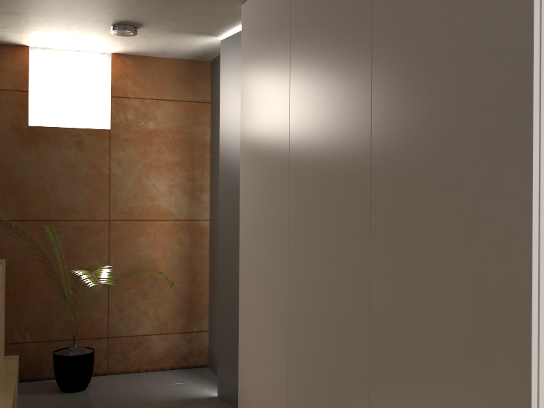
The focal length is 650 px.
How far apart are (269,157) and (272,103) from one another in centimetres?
27

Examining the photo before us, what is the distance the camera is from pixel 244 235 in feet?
12.1

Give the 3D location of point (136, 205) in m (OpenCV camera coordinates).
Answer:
(-1.08, 0.01, 5.16)

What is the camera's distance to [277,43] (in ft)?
10.4

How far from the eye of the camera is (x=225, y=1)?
3.75 m

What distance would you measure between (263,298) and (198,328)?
2.12 metres

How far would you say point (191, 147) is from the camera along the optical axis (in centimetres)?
531

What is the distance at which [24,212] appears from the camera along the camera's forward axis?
16.0 ft

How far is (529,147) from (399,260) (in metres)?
0.67

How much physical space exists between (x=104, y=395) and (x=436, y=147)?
349cm

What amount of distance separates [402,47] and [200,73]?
3.46 meters

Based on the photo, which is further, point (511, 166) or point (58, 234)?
point (58, 234)

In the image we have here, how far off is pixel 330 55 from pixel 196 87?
113 inches

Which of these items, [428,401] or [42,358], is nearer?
[428,401]

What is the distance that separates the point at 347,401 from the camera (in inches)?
95.8

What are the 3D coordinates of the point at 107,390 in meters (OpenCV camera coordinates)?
(-1.18, 1.34, 4.69)

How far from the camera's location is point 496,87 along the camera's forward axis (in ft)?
5.37

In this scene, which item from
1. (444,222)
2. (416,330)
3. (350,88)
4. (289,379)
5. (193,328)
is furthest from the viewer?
(193,328)

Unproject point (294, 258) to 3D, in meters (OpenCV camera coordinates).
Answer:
(0.10, 0.25, 2.95)

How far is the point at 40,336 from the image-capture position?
4927 millimetres

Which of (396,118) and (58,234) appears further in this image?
(58,234)

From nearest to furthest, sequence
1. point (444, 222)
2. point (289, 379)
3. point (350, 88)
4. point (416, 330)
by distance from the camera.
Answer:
point (444, 222) → point (416, 330) → point (350, 88) → point (289, 379)

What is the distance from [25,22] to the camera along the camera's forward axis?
4.25 meters
